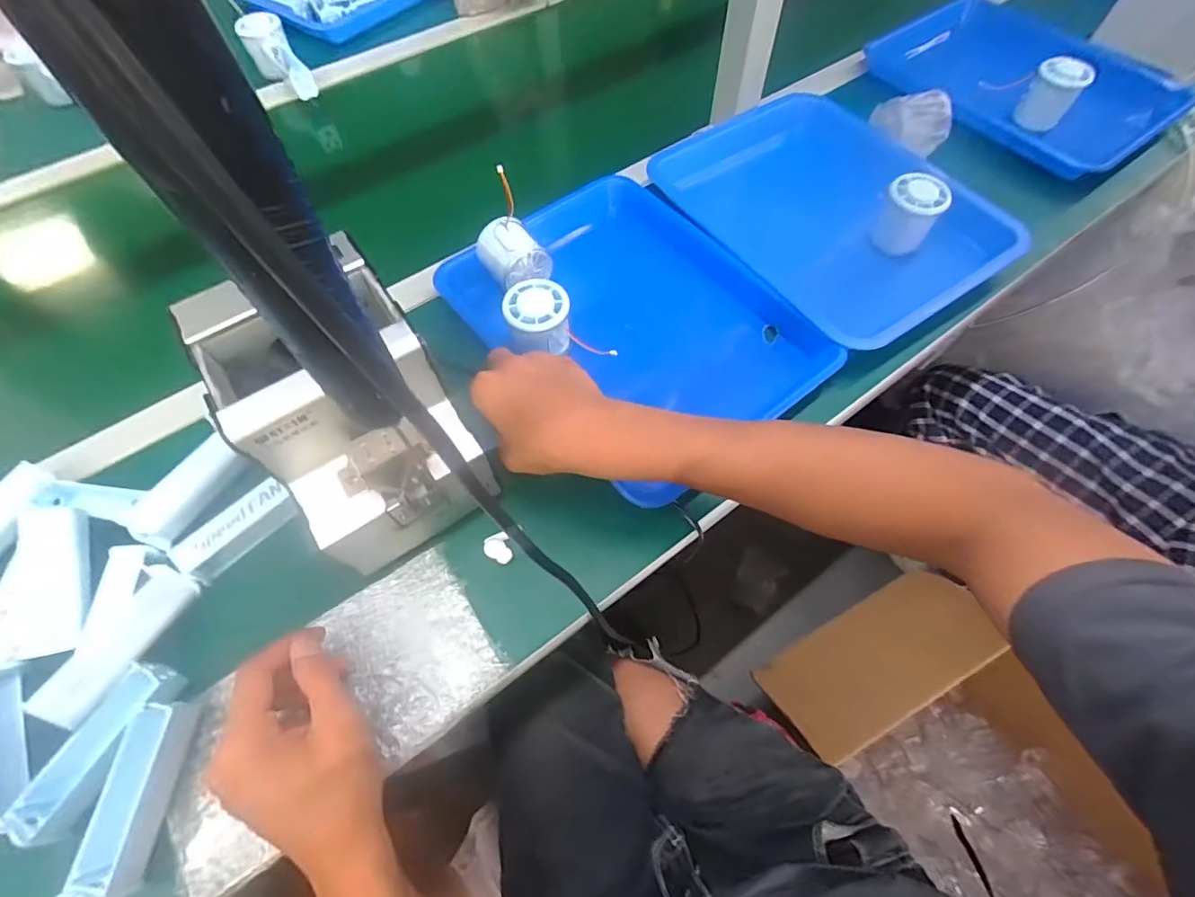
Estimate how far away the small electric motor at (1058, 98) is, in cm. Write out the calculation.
Endpoints: (1079, 59), (1021, 127)
True span ≈ 10.7 cm
Span in pixels = √((1079 − 1021)² + (127 − 59)²) = 89 px
Focal length ≈ 520 px
Depth = focal length × true span / span in pixels = 520 × 10.7 / 89 = 62.5 cm
